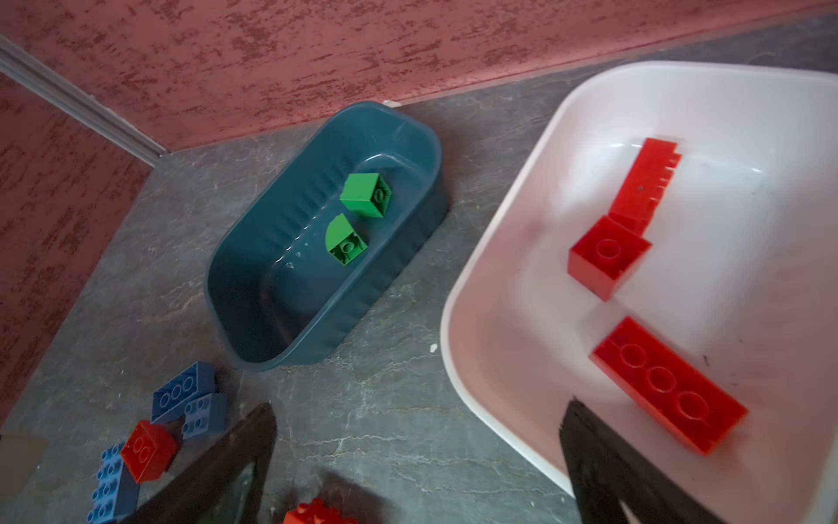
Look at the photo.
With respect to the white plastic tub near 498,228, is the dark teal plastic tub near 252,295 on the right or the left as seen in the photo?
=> left
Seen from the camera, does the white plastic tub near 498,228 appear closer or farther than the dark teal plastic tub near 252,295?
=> closer
